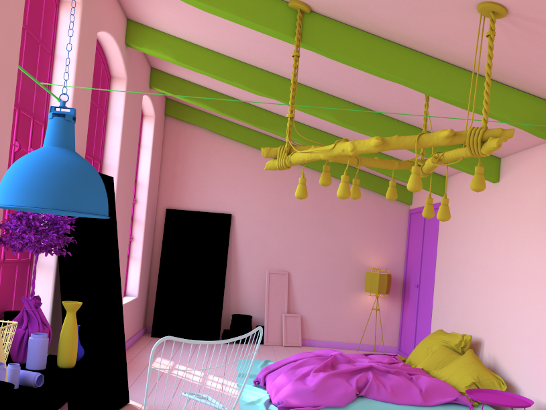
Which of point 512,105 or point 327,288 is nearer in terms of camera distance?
point 512,105

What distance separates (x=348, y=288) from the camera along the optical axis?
10539 millimetres

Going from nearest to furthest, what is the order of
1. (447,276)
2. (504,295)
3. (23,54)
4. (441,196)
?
(23,54) → (504,295) → (447,276) → (441,196)

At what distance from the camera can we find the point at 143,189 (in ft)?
30.9

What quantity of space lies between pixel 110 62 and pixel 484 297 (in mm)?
5208

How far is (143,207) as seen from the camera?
941 centimetres

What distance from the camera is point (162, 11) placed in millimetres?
6270

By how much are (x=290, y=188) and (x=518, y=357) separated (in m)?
5.37

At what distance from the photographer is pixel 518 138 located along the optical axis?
618cm

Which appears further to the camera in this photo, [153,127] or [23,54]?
[153,127]

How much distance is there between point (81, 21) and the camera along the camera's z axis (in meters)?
5.18

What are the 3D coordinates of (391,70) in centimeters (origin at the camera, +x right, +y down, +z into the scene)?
(98, -111, 499)

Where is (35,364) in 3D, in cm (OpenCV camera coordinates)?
(-135, 91, 334)

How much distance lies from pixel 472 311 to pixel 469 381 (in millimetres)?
1416

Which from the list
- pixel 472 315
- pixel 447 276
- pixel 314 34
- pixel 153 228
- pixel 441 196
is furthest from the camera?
pixel 153 228

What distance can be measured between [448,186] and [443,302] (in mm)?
1706

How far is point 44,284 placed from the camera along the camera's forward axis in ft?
16.3

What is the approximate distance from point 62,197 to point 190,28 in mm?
4292

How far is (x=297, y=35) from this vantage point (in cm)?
492

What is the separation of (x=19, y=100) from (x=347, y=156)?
2.58 metres

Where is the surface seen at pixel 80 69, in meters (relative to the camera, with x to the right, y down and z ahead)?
(-1.68, -1.19, 5.26)

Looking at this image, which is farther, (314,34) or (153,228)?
(153,228)

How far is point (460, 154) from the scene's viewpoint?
418 cm
